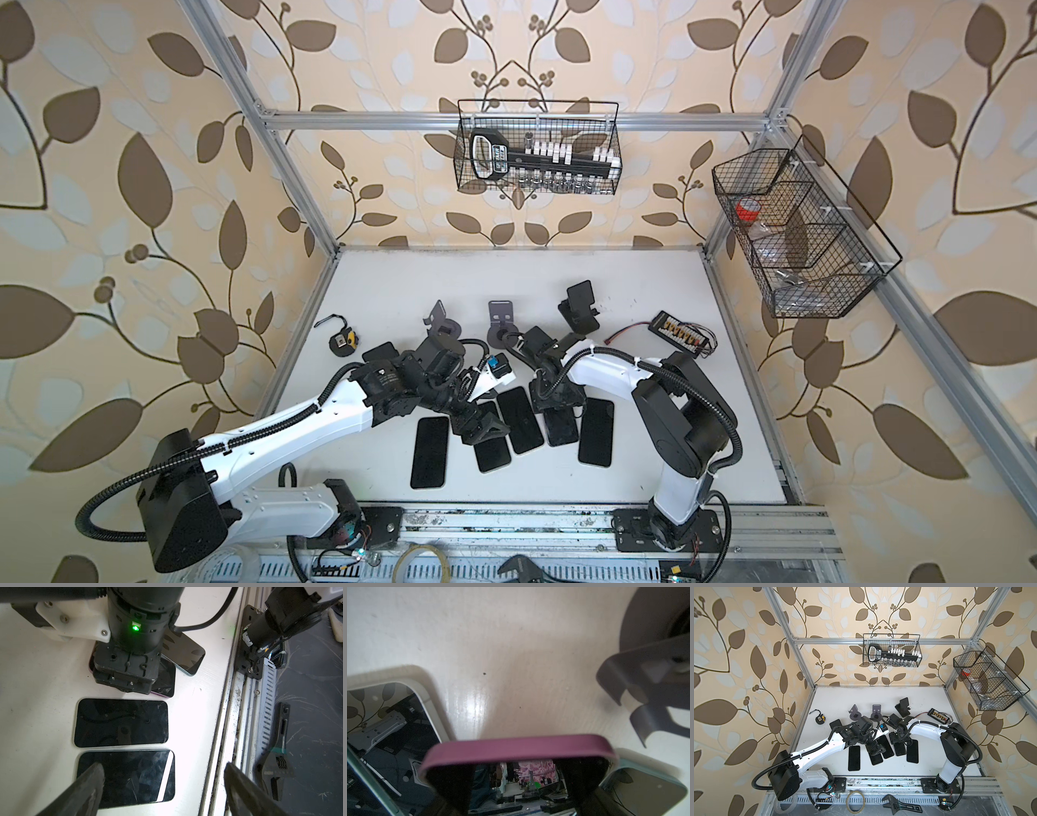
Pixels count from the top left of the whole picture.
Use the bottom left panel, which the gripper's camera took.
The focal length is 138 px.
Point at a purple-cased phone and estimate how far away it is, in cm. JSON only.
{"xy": [164, 682], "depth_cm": 26.4}
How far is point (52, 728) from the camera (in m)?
0.207
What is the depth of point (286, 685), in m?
0.343
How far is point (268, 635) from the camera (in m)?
0.294
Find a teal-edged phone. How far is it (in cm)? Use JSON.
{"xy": [188, 656], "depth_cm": 29.0}
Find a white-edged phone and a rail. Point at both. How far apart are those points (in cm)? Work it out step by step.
White-edged phone: at (121, 723), depth ≈ 22.4 cm
Rail: at (245, 718), depth ≈ 29.1 cm
Difference in the image plane ≈ 24.1 cm
Depth difference = 29.1 - 22.4 = 6.7 cm
Distance = sqrt(difference in the image plane^2 + depth difference^2) = sqrt(24.1^2 + 6.7^2) = 25.0 cm
